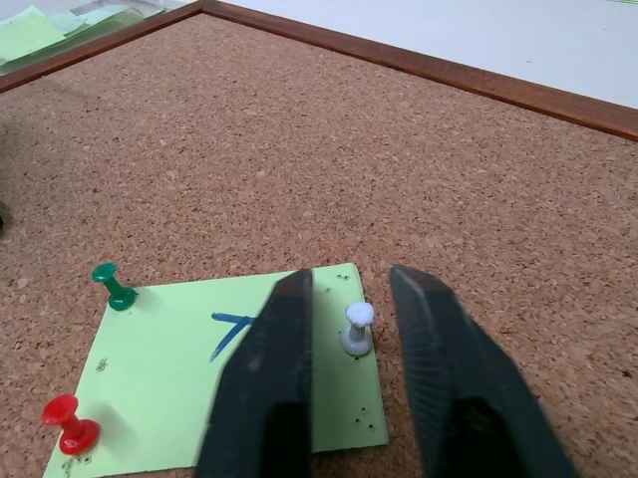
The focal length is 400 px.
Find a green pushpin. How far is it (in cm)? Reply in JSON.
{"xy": [114, 287], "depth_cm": 10.8}
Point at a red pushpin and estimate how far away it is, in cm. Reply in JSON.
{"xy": [69, 423], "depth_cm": 8.2}
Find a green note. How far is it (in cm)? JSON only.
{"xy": [164, 383], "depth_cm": 9.5}
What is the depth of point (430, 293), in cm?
8.1
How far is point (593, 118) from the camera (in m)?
0.149
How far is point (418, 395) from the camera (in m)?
0.075
